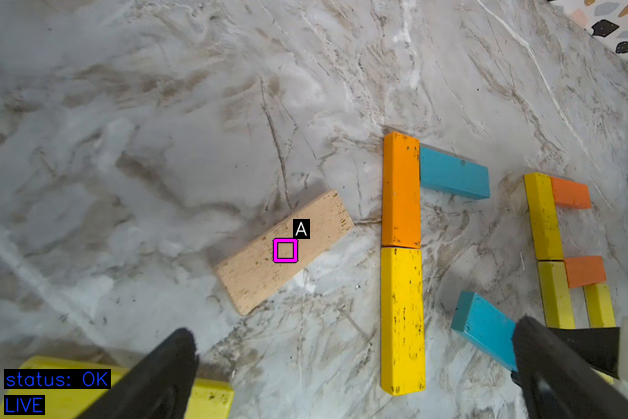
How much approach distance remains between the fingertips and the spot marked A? Approx. 0.084 m
